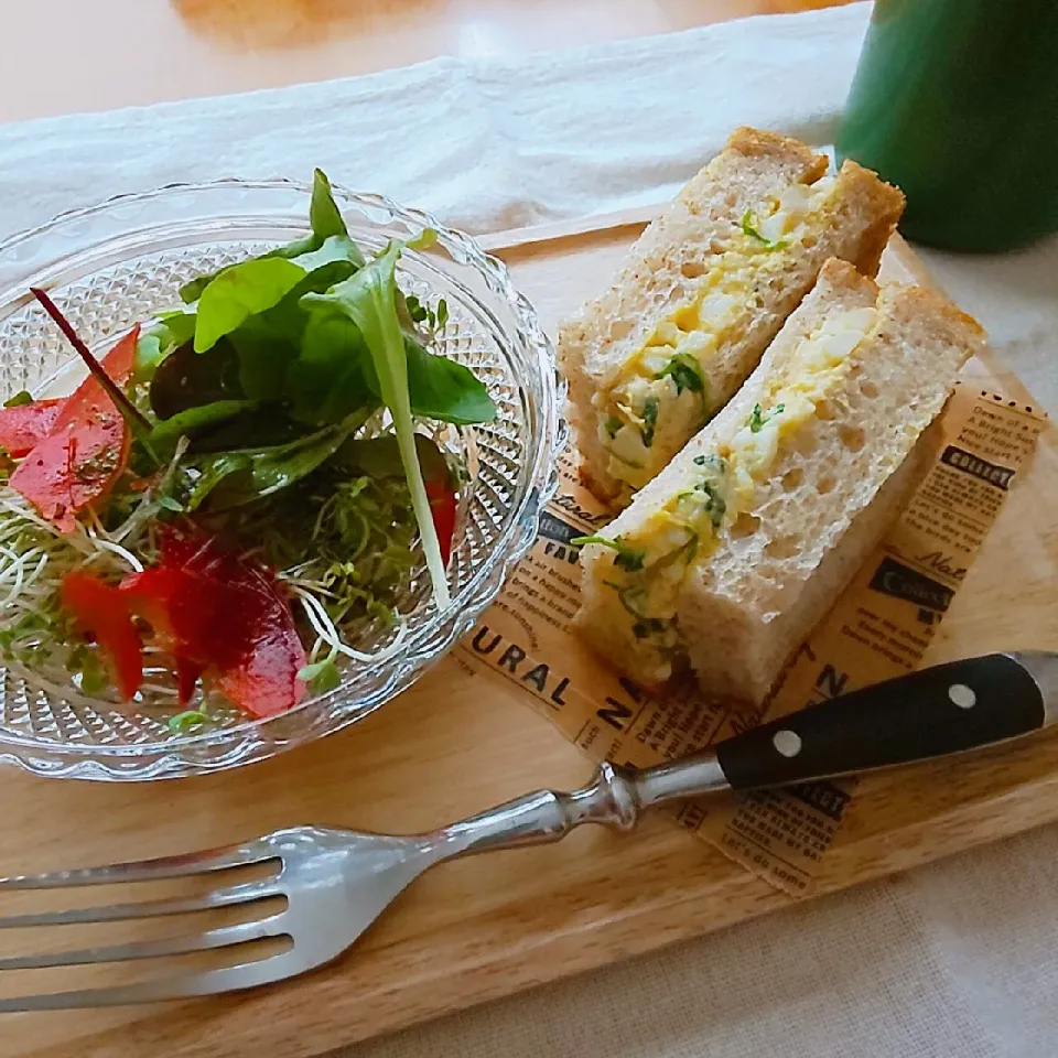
In reality, the salad greens at pixel 302,365 are 3 inches wide.
The estimated length of the black knife handle at pixel 891,723 is 3 inches.
The picture puts the arugula leaf at pixel 391,378 at a depth of 14 inches.
Measured across, the egg salad sandwich at pixel 776,492 comes to 2 inches.
